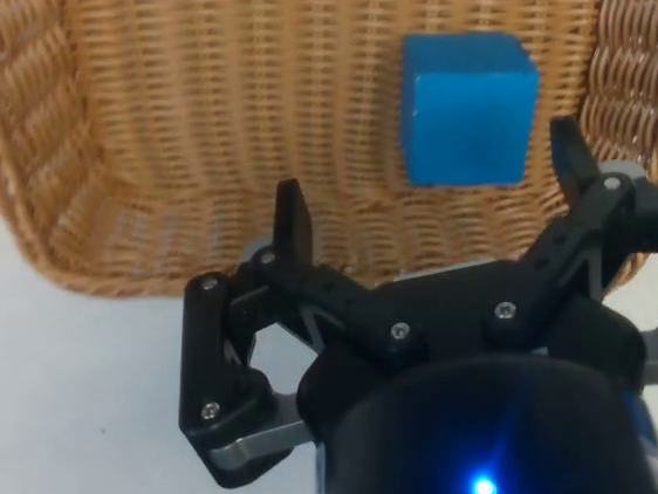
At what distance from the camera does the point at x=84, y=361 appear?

Approximately 45.1 cm

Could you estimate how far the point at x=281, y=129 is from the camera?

Approximately 35.0 cm

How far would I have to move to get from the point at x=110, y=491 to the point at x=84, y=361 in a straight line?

Approximately 12.7 cm

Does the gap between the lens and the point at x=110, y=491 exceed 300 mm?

Yes

